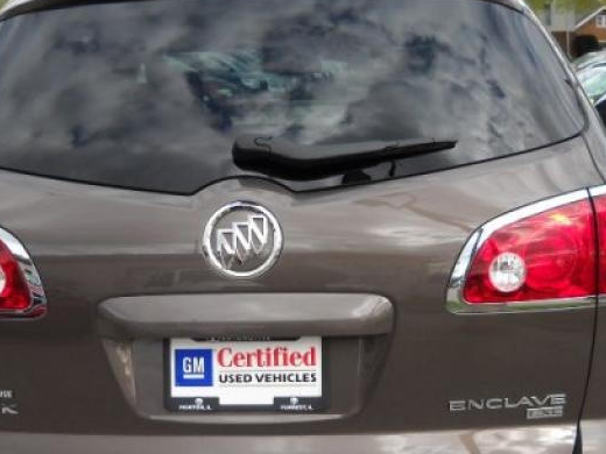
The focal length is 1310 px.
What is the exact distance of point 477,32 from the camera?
313cm

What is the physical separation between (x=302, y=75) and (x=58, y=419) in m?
0.94

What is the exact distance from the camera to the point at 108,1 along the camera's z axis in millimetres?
3186

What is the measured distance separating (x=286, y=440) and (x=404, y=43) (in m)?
0.96

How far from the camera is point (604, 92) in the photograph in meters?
15.4

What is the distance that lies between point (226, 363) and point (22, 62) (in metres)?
0.92

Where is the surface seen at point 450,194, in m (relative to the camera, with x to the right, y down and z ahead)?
(0.32, -0.07, 2.86)

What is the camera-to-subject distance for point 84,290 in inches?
112

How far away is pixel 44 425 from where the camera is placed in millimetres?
2856

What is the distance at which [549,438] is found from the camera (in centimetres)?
287

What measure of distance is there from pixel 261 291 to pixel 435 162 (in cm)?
48

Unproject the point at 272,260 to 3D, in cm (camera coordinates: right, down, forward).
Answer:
(-7, 7, 278)

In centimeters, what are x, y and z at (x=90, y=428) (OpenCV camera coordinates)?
(-47, 44, 284)

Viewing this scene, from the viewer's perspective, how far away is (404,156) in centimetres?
291

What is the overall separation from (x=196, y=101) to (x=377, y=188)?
458 millimetres

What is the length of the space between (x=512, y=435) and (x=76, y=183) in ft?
3.63

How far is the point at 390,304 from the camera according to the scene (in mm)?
2817

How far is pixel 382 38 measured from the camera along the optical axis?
3069mm
